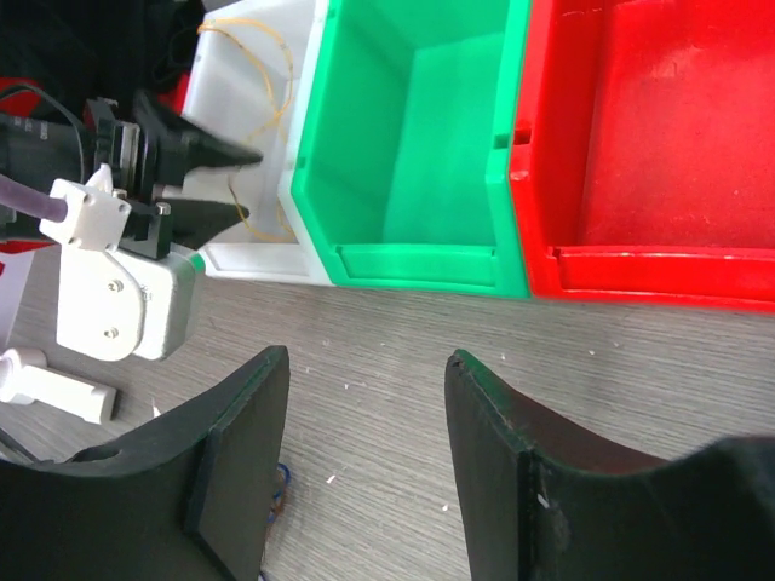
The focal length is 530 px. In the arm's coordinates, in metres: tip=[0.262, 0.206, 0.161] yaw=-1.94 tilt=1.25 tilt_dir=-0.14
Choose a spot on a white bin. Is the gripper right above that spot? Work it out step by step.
White bin: pixel (228, 108)
Going straight down, the gripper lands at: (530, 403)
Error right in the image ≈ -0.182 m
Error up in the image ≈ 0.216 m
Image right, in the arm's axes = (cos(yaw), sin(yaw)) = (cos(-1.94), sin(-1.94)) = (-0.361, -0.933)
Image up, in the arm's axes = (-sin(yaw), cos(yaw)) = (0.933, -0.361)
Move = error right · image right + error up · image up = -0.182 · (-0.361, -0.933) + 0.216 · (0.933, -0.361) = (0.267, 0.092) m
Goal = tip + move = (0.262, 0.206) + (0.267, 0.092) = (0.529, 0.298) m
Distance to move = √(0.267² + 0.092²) = 0.282 m
Lined up (within 0.02 m)? 0.282 ≥ 0.02, so no
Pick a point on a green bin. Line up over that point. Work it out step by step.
Green bin: pixel (400, 187)
Going straight down, the gripper lands at: (530, 403)
Error right in the image ≈ -0.069 m
Error up in the image ≈ 0.140 m
Image right, in the arm's axes = (cos(yaw), sin(yaw)) = (cos(-1.94), sin(-1.94)) = (-0.361, -0.933)
Image up, in the arm's axes = (-sin(yaw), cos(yaw)) = (0.933, -0.361)
Move = error right · image right + error up · image up = -0.069 · (-0.361, -0.933) + 0.140 · (0.933, -0.361) = (0.156, 0.014) m
Goal = tip + move = (0.262, 0.206) + (0.156, 0.014) = (0.418, 0.220) m
Distance to move = √(0.156² + 0.014²) = 0.157 m
Lined up before moving (within 0.02 m)? 0.157 ≥ 0.02, so no
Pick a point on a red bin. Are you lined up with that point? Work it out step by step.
Red bin: pixel (702, 178)
Going straight down, the gripper lands at: (530, 403)
Error right in the image ≈ 0.091 m
Error up in the image ≈ 0.096 m
Image right, in the arm's axes = (cos(yaw), sin(yaw)) = (cos(-1.94), sin(-1.94)) = (-0.361, -0.933)
Image up, in the arm's axes = (-sin(yaw), cos(yaw)) = (0.933, -0.361)
Move = error right · image right + error up · image up = 0.091 · (-0.361, -0.933) + 0.096 · (0.933, -0.361) = (0.057, -0.120) m
Goal = tip + move = (0.262, 0.206) + (0.057, -0.120) = (0.319, 0.086) m
Distance to move = √(0.057² + (-0.120)²) = 0.133 m
Lined up (within 0.02 m)? 0.133 ≥ 0.02, so no
